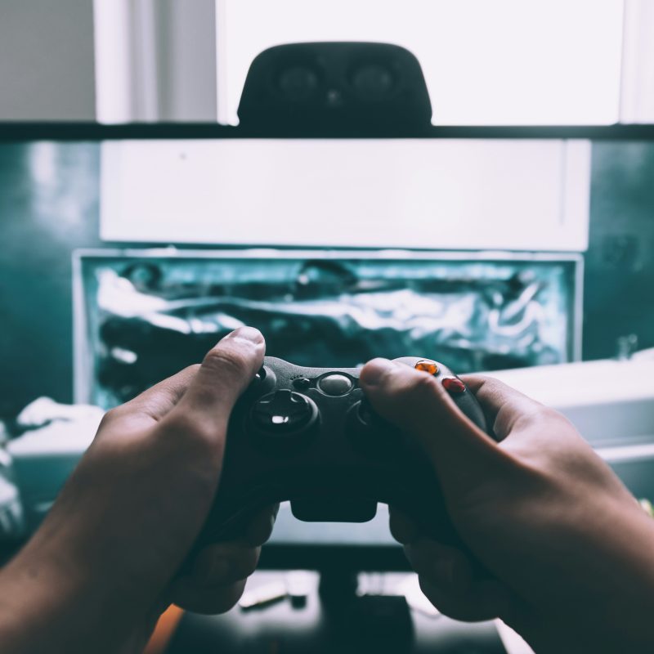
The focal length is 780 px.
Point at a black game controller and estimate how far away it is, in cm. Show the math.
Position in the image: (325, 452)
Endpoints: (225, 454), (485, 430)
Apparent span = √((485 − 225)² + (454 − 430)²) = 261 px
True span ≈ 12.7 cm
Distance from the camera = focal length × true span ÷ apparent span = 780 × 12.7 ÷ 261 = 38.0 cm
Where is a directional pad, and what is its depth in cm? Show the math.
Position in the image: (283, 412)
Endpoints: (253, 416), (314, 408)
Apparent span = √((314 − 253)² + (416 − 408)²) = 62 px
True span ≈ 3.0 cm
Distance from the camera = focal length × true span ÷ apparent span = 780 × 3.0 ÷ 62 = 37.7 cm
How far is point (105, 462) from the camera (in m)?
0.368
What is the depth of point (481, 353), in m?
0.524
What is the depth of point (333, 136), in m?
0.501
